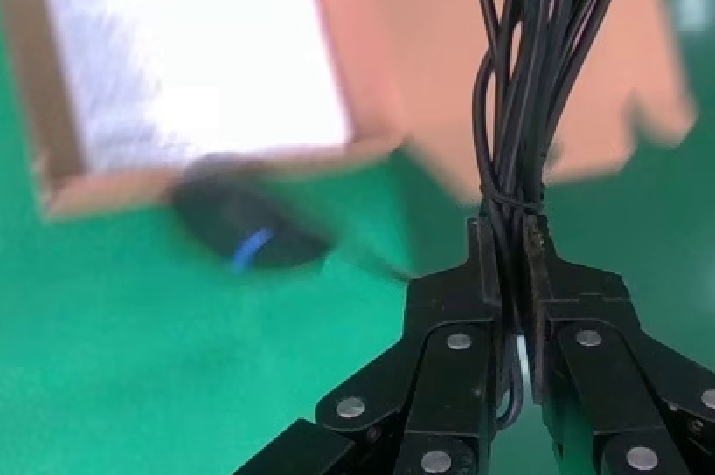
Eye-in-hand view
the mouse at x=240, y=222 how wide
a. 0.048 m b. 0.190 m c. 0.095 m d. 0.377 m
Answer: a
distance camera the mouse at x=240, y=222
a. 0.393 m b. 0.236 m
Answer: a
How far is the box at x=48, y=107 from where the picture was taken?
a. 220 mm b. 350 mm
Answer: b
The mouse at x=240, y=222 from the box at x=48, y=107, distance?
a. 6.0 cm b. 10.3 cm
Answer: b
